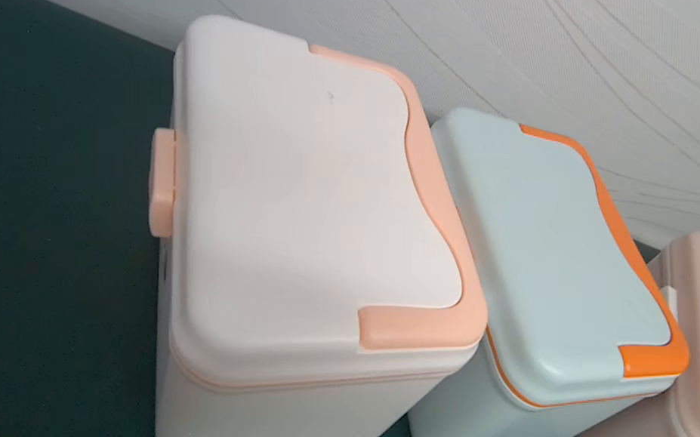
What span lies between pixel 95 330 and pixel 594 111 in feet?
1.587

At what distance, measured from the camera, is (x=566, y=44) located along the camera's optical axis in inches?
18.34

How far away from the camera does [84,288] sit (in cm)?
37.4

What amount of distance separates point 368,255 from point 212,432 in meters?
0.123

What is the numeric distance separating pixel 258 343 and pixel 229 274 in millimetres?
30

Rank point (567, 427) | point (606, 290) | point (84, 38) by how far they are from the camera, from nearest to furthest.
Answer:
point (606, 290)
point (567, 427)
point (84, 38)

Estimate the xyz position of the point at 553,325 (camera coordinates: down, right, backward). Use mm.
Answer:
(57, 115, -267)

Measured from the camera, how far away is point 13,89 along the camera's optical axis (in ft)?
1.500

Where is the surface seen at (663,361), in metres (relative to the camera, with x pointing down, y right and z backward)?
(0.084, 0.198, -0.284)

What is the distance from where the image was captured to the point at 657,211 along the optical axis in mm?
614

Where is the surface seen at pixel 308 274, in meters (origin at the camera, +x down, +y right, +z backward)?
(0.023, -0.016, -0.229)

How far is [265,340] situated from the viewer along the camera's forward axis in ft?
0.672

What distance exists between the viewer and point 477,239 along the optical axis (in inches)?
11.66

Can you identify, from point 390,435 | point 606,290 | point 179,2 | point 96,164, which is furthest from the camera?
point 179,2

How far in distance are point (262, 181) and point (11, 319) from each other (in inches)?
7.87

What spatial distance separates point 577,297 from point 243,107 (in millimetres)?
213

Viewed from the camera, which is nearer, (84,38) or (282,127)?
(282,127)

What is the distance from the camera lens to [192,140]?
10.02 inches

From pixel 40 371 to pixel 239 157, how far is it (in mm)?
185

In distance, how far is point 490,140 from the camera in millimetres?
353

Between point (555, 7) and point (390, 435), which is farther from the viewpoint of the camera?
point (555, 7)

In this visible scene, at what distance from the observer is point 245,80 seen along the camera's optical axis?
0.947 ft
